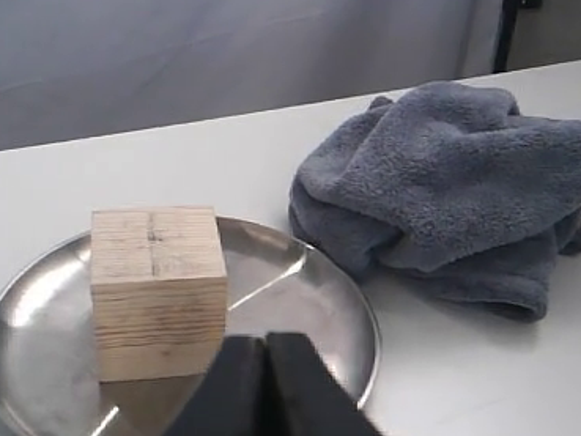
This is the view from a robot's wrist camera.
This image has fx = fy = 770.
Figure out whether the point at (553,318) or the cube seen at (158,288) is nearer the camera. The cube seen at (158,288).
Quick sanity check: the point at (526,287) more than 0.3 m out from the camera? Yes.
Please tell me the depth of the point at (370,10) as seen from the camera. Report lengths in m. About 1.382 m.
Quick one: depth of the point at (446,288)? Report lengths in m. About 0.578 m.
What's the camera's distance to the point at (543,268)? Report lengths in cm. About 57.0 cm.
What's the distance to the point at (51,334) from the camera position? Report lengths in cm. About 51.7 cm.
